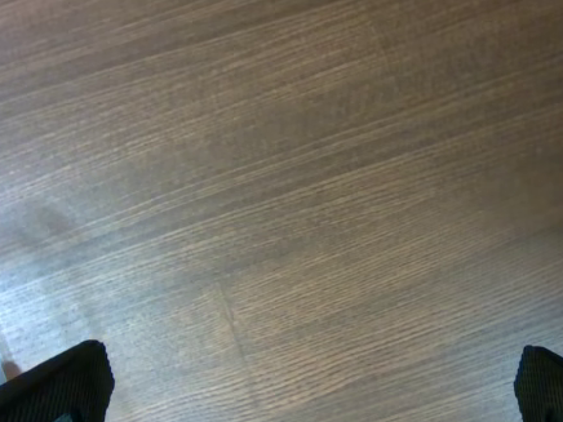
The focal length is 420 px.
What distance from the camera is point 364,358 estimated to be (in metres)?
0.291

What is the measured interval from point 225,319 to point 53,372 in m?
0.227

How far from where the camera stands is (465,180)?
11.42 inches

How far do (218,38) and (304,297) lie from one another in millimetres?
197

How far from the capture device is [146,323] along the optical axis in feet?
0.999

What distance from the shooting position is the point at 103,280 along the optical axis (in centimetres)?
30.8

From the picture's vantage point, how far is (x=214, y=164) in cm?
30.5

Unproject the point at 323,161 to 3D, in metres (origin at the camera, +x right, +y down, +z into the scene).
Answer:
(0.031, -0.035, 0.298)

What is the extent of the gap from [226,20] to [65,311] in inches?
9.45

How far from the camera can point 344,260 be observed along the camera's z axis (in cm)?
29.5

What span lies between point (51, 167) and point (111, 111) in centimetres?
5.9

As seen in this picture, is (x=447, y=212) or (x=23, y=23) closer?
(x=447, y=212)

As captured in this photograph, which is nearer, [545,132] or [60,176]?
[545,132]

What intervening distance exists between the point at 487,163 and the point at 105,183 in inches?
10.82

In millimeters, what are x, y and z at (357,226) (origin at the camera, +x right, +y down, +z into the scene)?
(54, 11, 295)

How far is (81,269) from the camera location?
30.9cm

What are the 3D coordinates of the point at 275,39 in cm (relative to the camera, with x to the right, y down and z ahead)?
(-0.4, -12.5, 30.4)

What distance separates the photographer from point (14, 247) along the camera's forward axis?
0.314 m

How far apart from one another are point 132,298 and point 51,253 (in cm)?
6.7

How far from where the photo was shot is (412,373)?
28.8cm
